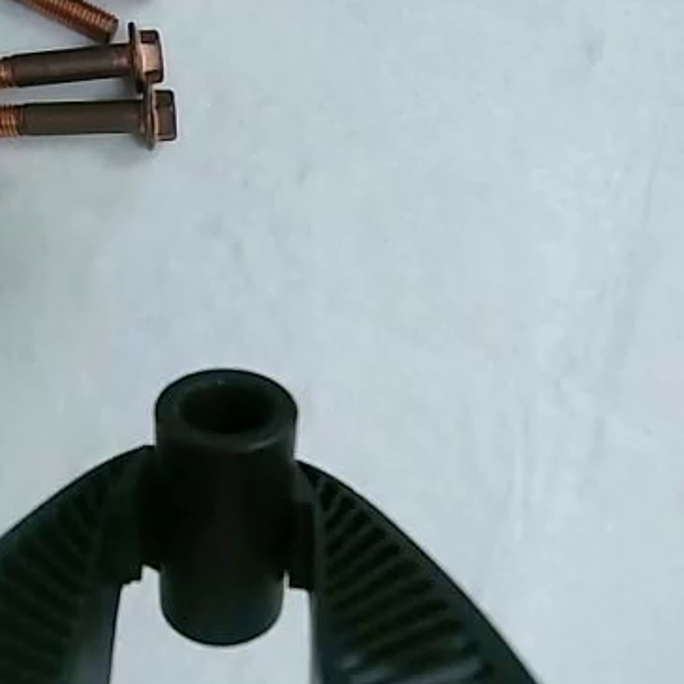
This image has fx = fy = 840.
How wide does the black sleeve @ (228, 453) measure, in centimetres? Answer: roughly 2.4 cm
